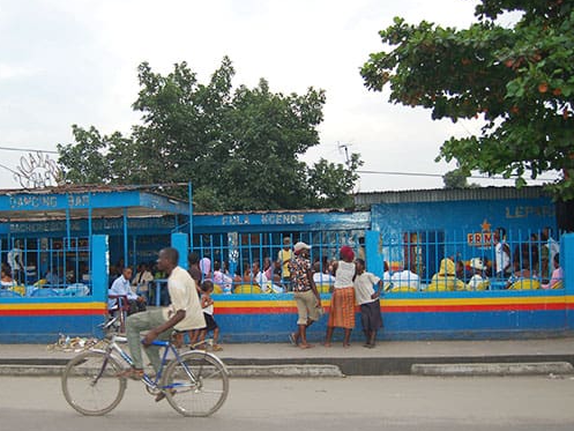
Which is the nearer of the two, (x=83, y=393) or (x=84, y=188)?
(x=83, y=393)

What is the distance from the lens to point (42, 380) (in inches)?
364

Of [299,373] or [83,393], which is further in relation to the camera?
[299,373]

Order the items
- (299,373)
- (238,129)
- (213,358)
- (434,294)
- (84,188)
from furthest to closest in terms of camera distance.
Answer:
(238,129), (84,188), (434,294), (299,373), (213,358)

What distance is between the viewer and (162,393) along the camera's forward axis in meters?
6.62

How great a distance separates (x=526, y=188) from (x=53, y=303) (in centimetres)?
1136

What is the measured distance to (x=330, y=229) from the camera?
1914cm

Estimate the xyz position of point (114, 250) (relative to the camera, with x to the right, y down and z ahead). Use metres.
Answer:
(-5.33, 1.07, 21.60)

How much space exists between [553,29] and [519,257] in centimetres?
350

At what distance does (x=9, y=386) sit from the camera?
8.71 m

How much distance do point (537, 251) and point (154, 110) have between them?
52.7ft

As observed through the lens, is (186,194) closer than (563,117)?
No

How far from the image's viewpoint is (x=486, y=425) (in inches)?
253

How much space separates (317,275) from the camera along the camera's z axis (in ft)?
39.3

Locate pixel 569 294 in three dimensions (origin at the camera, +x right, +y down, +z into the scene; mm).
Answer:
(4391, 1223, 11282)

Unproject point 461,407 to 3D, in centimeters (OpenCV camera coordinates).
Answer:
(176, 194, 726)

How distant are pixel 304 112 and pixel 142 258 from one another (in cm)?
788

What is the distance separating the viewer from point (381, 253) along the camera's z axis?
37.5ft

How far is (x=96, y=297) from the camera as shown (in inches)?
447

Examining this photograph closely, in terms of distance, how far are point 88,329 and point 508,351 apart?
21.2 ft

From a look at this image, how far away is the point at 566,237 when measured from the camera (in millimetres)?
11310

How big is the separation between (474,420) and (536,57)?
5638mm

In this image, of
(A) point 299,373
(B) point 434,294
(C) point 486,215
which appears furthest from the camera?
(C) point 486,215
